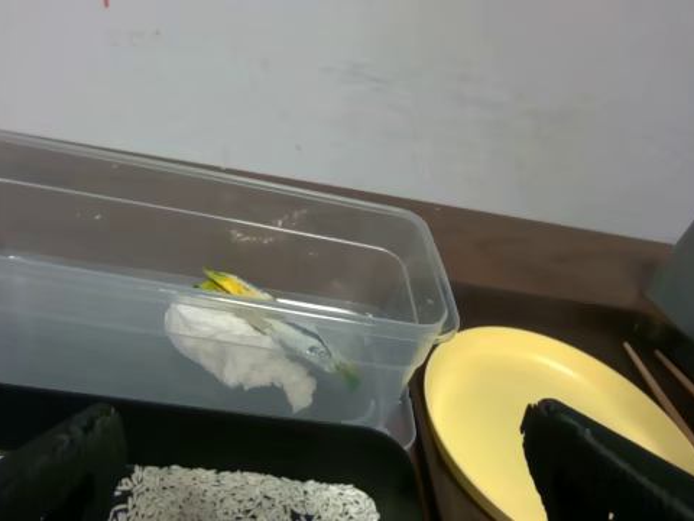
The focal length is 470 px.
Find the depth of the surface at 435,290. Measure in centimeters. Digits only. 26.6
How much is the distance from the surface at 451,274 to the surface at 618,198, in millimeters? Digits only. 331
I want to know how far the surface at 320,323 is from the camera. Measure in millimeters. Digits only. 232
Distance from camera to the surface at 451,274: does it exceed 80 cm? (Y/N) N
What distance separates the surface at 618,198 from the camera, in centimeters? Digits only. 66.3
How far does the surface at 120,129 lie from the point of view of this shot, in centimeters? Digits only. 55.1
